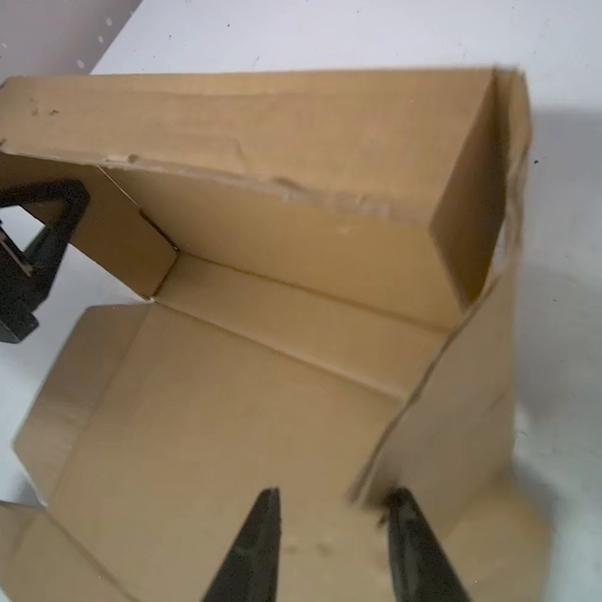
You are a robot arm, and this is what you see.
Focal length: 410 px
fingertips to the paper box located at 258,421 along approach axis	5 in
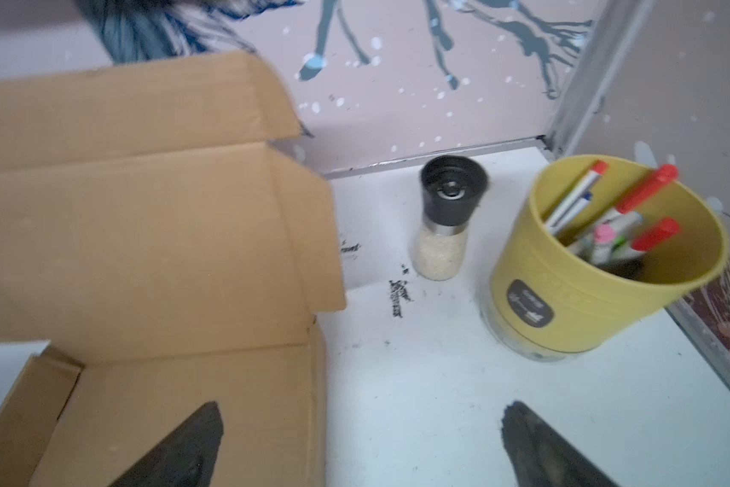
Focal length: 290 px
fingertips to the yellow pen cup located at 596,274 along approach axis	3 in
